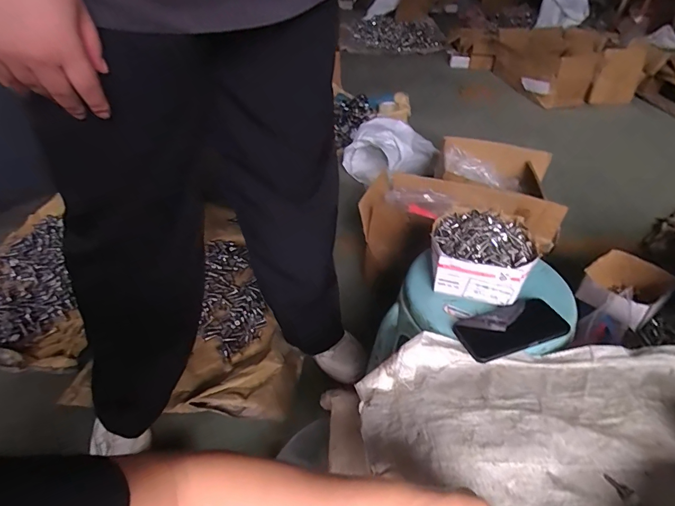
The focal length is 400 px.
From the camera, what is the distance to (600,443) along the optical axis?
48.8cm

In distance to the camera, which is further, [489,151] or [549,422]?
[489,151]

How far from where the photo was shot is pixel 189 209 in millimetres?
643

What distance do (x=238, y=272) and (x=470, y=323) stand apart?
739mm

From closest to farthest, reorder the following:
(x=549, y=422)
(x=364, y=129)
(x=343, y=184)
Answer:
(x=549, y=422)
(x=364, y=129)
(x=343, y=184)

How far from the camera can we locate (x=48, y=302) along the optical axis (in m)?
1.095

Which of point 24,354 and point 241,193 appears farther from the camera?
point 24,354

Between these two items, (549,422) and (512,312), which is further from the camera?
(512,312)

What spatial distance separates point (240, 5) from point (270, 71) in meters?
0.107

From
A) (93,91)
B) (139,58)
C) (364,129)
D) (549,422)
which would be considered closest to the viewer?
(93,91)

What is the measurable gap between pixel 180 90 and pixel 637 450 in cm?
69.1

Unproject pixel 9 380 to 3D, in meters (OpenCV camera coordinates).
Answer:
(-0.738, 0.287, 0.907)

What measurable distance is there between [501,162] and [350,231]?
1.951 ft

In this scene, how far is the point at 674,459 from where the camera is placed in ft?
1.541

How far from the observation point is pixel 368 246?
1.068 m

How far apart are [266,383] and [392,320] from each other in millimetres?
310

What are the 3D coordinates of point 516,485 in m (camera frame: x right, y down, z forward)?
(0.200, 0.259, 0.451)

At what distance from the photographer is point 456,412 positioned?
51.5cm

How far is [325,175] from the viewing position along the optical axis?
74.1 centimetres

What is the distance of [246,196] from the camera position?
0.728m

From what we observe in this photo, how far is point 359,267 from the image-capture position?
1.178m

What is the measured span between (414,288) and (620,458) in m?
0.352

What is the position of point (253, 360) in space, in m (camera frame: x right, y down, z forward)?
(-0.195, 0.249, 0.939)
